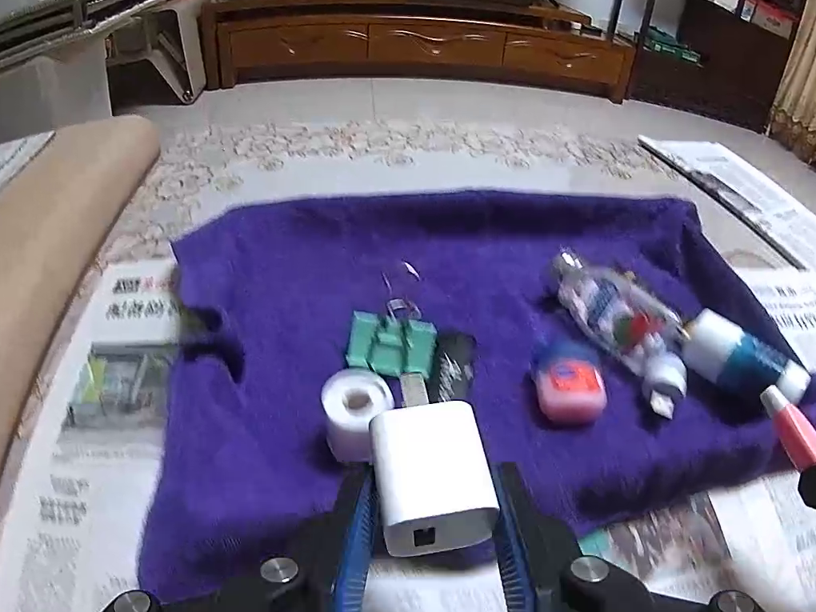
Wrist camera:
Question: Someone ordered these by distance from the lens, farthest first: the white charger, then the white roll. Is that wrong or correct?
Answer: wrong

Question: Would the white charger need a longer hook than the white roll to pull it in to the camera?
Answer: no

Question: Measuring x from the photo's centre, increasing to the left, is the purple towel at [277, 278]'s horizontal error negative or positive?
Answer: positive

